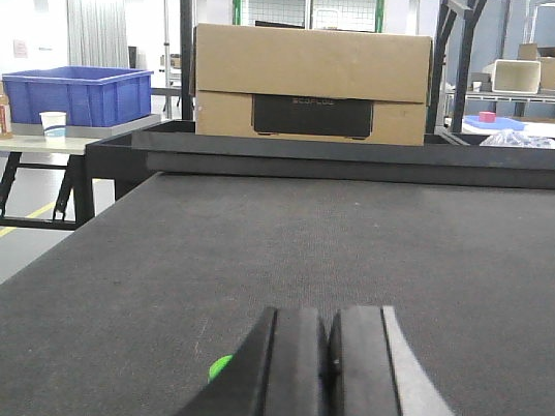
<question>When the large cardboard box at (272, 83) is moved over to the paper cup, does it end up farther from the camera or closer to it?</question>
<answer>farther</answer>
<question>Toward the paper cup: must the large cardboard box at (272, 83) shift left or right in the frame?</question>
<answer>left</answer>
<question>Horizontal position check: is the large cardboard box at (272, 83) right or left of the ribbed blue crate at (97, 96) in the image?</question>
<answer>right</answer>
<question>The ribbed blue crate at (97, 96) is fixed in place. Closer to the camera or farther from it: which way does the large cardboard box at (272, 83) have to go to reach it?</question>
<answer>farther</answer>
<question>Check this for me: is the large cardboard box at (272, 83) wider than 0.45 meters?</question>
<answer>no</answer>
